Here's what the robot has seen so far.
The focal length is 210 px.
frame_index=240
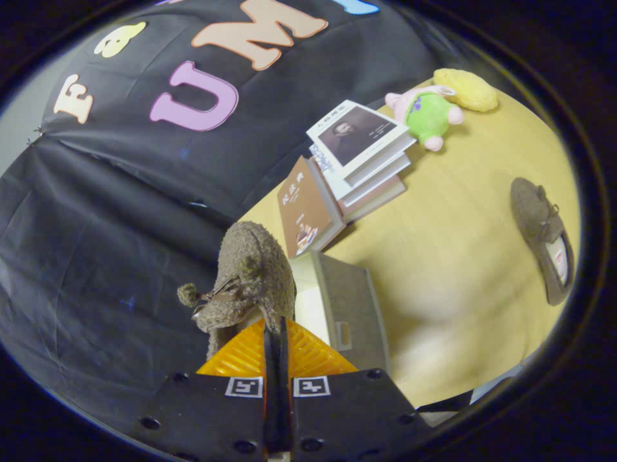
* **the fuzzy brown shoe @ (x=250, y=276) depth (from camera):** 0.133 m
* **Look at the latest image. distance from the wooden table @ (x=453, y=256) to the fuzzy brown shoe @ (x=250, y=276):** 0.327 m
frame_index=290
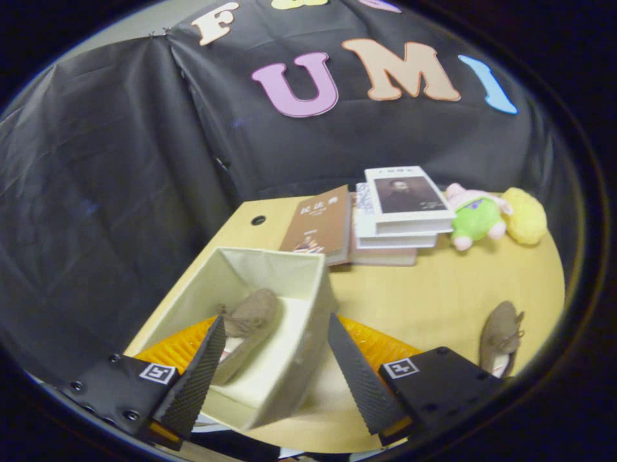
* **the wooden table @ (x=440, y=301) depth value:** 0.321 m
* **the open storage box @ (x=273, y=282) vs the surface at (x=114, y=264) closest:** the open storage box @ (x=273, y=282)
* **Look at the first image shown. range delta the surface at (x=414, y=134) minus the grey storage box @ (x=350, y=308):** 0.098 m
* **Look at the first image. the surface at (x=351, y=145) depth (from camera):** 0.388 m
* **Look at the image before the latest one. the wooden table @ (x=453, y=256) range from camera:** 0.292 m
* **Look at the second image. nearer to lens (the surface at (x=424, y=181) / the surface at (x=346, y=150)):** the surface at (x=424, y=181)
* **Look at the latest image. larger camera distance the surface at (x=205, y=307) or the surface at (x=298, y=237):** the surface at (x=298, y=237)
